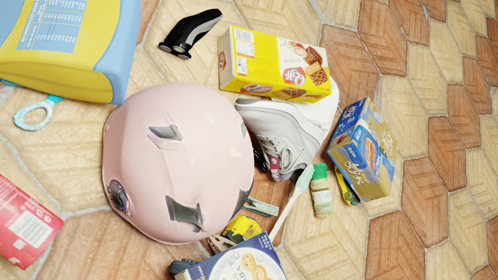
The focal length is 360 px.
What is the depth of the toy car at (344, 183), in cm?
81.8
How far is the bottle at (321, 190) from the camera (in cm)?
75.5
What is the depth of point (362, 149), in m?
0.794
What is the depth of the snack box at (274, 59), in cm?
71.7
